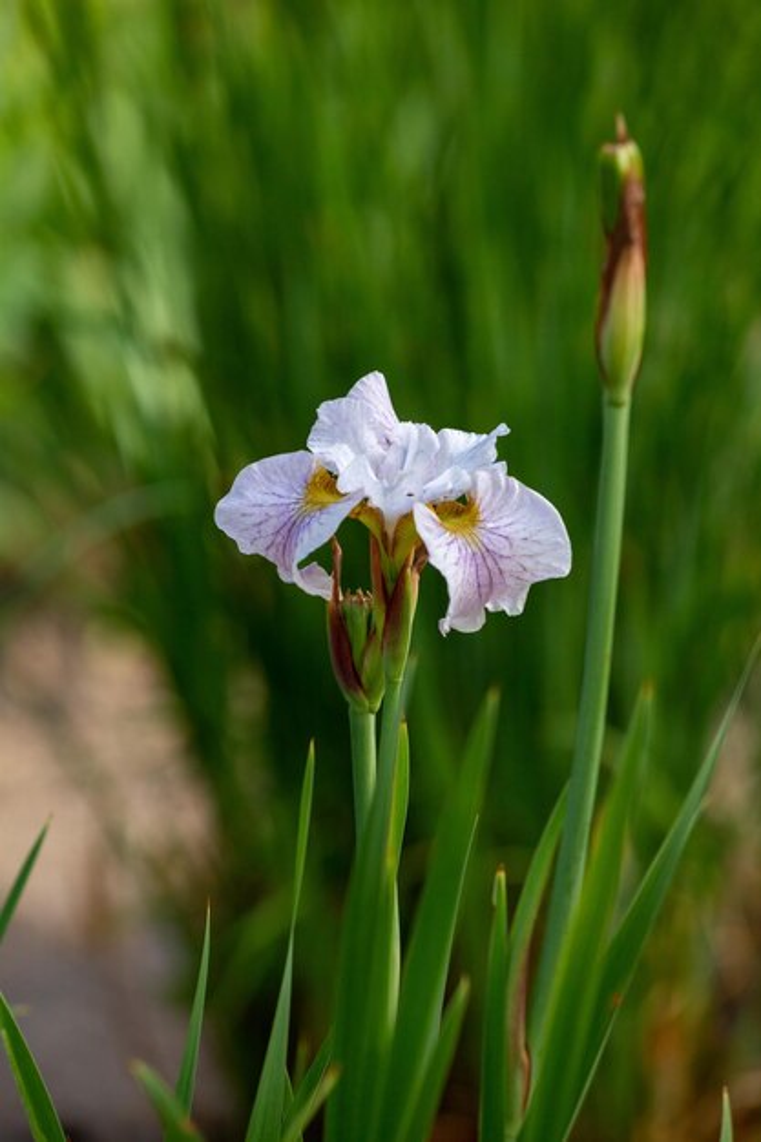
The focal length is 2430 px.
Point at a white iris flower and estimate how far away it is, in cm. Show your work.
Pixel: (402, 508)
Edges: (241, 471), (570, 544)
Size in the image = √((570 - 241)² + (544 - 471)²) = 337 px
True size ≈ 10.0 cm
Distance = focal length · true size / size in the image = 2430 · 10.0 / 337 = 72.1 cm
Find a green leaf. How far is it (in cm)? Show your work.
Pixel: (586, 945)
Edges: (542, 1135), (648, 690)
Size in the image = √((648 - 542)² + (1135 - 690)²) = 457 px
True size ≈ 13.6 cm
Distance = focal length · true size / size in the image = 2430 · 13.6 / 457 = 72.3 cm
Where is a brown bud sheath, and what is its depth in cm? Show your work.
Pixel: (621, 267)
Edges: (621, 121), (621, 402)
Size in the image = 402 - 121 = 281 px
True size ≈ 8.8 cm
Distance = focal length · true size / size in the image = 2430 · 8.8 / 281 = 76.1 cm
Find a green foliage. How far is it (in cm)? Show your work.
Pixel: (280, 1029)
Edges: (265, 1139), (312, 748)
Size in the image = √((312 - 265)² + (1139 - 748)²) = 394 px
True size ≈ 12.0 cm
Distance = focal length · true size / size in the image = 2430 · 12.0 / 394 = 74.0 cm
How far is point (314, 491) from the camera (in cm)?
73.8
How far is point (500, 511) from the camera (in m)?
0.715
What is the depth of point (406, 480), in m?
0.723
